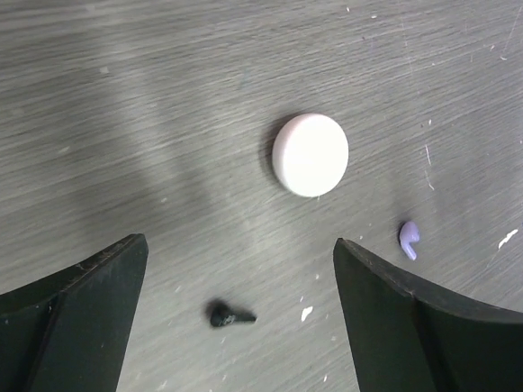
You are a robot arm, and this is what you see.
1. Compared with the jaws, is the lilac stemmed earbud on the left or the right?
right
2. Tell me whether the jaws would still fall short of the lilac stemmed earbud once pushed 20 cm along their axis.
no
